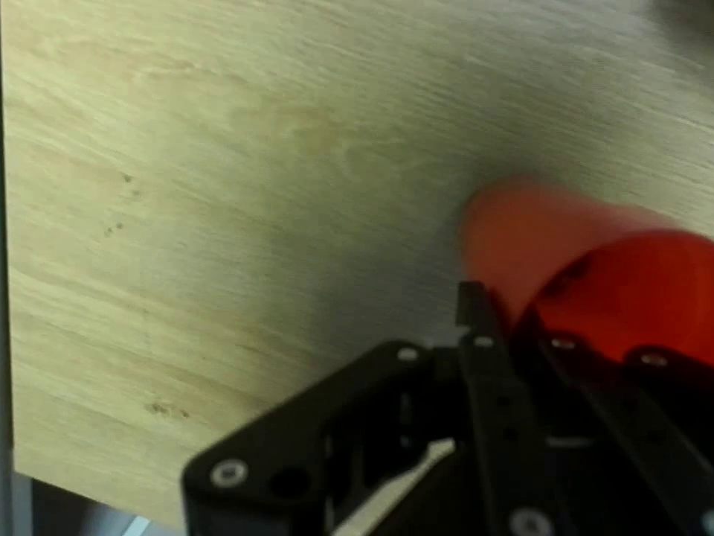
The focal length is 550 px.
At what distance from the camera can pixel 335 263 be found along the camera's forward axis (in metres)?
0.296

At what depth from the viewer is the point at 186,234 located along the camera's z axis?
310 millimetres

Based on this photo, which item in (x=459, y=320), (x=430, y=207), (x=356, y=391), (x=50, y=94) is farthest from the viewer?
(x=50, y=94)

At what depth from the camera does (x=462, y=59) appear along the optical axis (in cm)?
24.2

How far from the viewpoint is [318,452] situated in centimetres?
9.2

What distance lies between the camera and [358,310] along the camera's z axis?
0.305 m

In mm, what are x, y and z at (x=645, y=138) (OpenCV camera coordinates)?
(129, -58, 238)

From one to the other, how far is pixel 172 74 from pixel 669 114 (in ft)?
0.767

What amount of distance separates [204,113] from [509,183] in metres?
0.156

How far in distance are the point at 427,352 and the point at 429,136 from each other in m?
0.161

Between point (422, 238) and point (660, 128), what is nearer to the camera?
point (660, 128)

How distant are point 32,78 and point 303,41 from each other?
15.0 cm

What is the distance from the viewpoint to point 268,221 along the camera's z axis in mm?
295

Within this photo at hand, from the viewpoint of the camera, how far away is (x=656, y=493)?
0.074 metres

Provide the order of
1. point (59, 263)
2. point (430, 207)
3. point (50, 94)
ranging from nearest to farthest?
point (430, 207)
point (50, 94)
point (59, 263)

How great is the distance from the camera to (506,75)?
0.791 ft

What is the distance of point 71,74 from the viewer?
0.288 m

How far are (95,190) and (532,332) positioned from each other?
26.6 centimetres

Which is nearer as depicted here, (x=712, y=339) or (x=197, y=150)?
(x=712, y=339)

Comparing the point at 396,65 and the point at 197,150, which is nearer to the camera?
the point at 396,65

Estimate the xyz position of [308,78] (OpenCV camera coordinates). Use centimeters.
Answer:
(-2.3, -9.0, 26.1)

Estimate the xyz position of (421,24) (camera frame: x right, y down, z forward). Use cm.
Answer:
(2.9, -10.8, 24.1)
